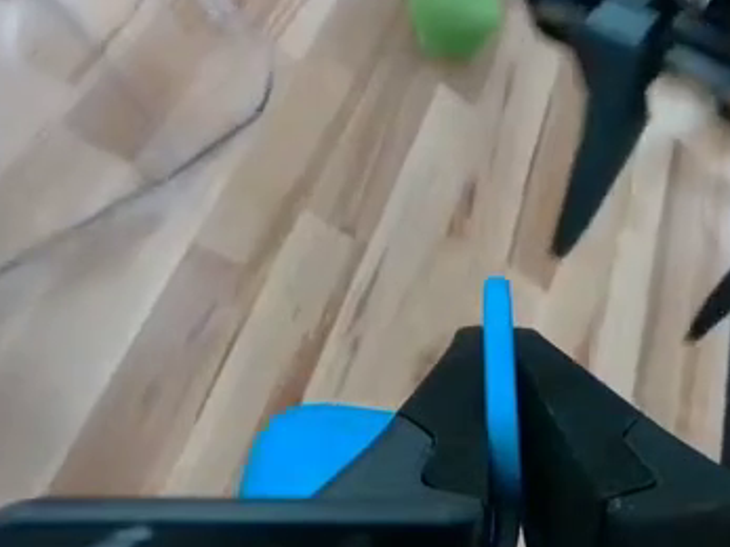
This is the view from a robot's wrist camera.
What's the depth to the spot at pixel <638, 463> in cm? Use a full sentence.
The spot at pixel <638, 463> is at a depth of 6 cm.
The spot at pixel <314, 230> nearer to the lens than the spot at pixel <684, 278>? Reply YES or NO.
YES
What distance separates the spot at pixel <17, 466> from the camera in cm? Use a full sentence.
Relative to the camera, the spot at pixel <17, 466> sits at a depth of 31 cm.
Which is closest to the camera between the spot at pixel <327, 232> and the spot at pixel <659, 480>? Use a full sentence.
From the camera's viewpoint, the closer of the spot at pixel <327, 232> and the spot at pixel <659, 480> is the spot at pixel <659, 480>.
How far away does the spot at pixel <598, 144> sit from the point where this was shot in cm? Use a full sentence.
The distance from the camera to the spot at pixel <598, 144> is 23 cm.
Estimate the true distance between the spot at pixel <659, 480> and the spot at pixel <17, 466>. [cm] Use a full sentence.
Measured point to point, the spot at pixel <659, 480> and the spot at pixel <17, 466> are 31 cm apart.
